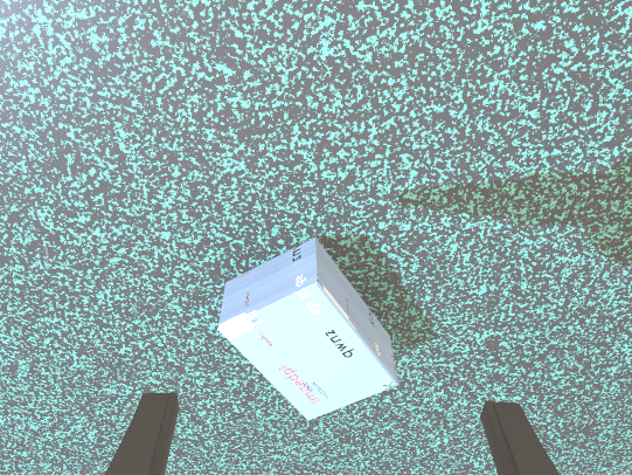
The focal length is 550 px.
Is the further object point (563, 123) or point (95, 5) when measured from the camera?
point (563, 123)

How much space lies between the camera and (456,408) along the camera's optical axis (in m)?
0.288

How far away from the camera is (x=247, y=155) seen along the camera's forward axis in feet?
0.656

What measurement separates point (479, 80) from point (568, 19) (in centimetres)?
3.1

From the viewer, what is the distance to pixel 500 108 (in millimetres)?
193

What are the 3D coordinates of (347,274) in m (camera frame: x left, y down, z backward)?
(-0.013, 0.016, -0.234)

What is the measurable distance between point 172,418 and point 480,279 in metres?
0.154

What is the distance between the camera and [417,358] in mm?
265

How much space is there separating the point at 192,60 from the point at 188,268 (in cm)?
8.9

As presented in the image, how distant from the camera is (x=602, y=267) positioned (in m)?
0.236

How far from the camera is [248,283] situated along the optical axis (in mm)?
223

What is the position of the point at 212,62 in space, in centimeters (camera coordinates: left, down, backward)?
(3.5, -5.8, -18.0)

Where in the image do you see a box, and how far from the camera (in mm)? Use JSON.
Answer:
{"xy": [307, 331], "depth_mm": 212}

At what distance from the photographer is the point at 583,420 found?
0.971ft

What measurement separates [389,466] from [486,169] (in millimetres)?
191

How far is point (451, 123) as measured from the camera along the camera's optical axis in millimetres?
195
